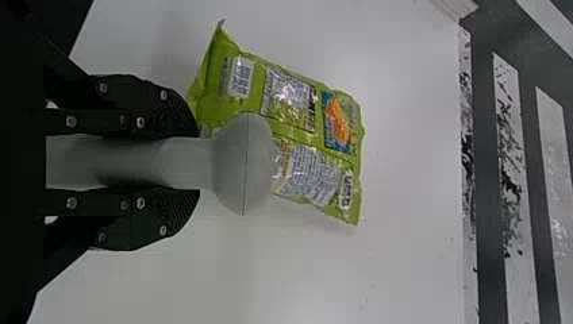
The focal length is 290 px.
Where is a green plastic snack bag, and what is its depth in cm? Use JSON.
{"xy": [241, 84], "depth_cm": 27.5}
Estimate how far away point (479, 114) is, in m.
2.12
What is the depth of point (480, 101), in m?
2.16
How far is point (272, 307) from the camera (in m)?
0.31
